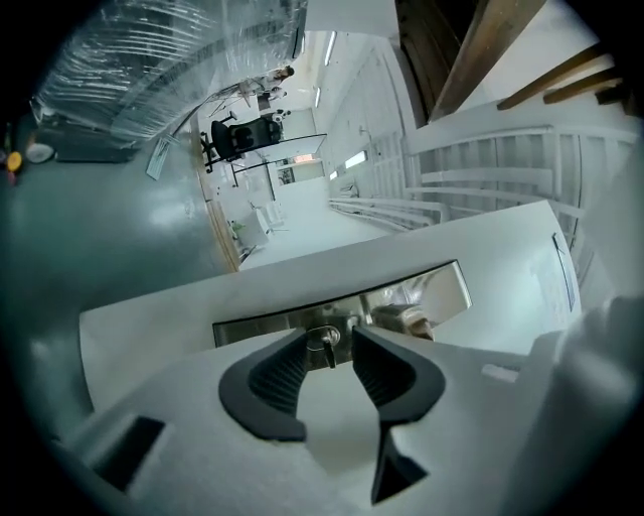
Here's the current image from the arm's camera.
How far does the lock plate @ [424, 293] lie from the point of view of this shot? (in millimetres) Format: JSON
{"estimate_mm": 153}
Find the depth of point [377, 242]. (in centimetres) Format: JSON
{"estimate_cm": 17.5}
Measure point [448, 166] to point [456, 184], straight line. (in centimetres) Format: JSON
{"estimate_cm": 42.4}
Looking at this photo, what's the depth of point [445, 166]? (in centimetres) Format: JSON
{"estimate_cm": 129.6}
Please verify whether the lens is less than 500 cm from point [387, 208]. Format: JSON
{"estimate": true}
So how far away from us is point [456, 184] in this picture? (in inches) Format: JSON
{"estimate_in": 41.5}
